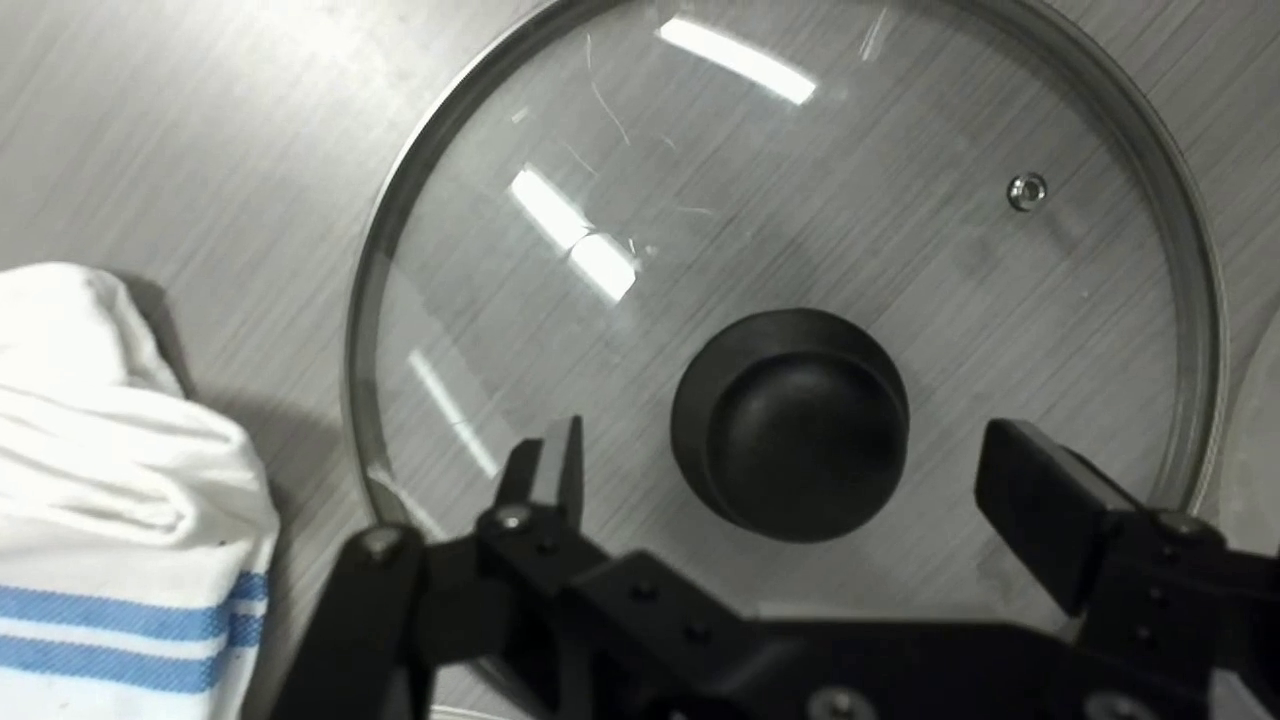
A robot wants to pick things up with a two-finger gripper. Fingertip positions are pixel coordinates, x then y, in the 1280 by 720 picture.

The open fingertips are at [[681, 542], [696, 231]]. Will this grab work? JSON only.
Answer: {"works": false, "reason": "slips"}

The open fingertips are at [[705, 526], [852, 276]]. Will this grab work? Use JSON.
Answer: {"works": true}

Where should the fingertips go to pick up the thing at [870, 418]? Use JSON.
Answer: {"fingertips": [[639, 479], [909, 332]]}

